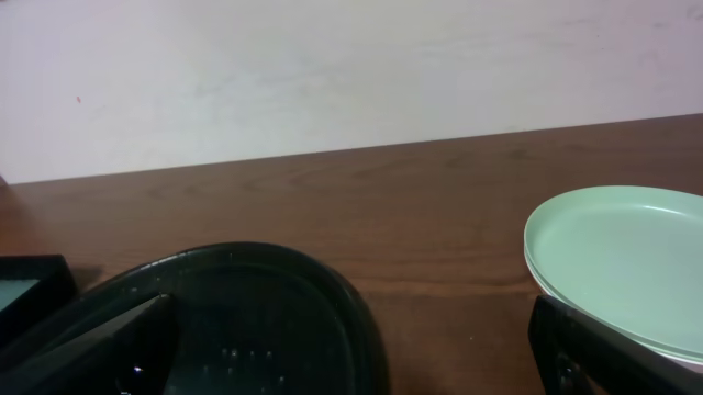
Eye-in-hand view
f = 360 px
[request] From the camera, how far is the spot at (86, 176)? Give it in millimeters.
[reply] Roughly 802 millimeters from the viewpoint.
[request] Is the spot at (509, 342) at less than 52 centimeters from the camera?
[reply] Yes.
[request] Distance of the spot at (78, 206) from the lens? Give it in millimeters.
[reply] I'd estimate 658 millimeters.
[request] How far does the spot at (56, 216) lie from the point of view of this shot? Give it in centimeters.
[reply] Its depth is about 63.8 centimeters.
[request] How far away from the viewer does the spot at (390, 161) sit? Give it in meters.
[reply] Somewhere near 0.564 meters.
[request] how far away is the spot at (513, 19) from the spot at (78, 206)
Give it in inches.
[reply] ~31.3 inches
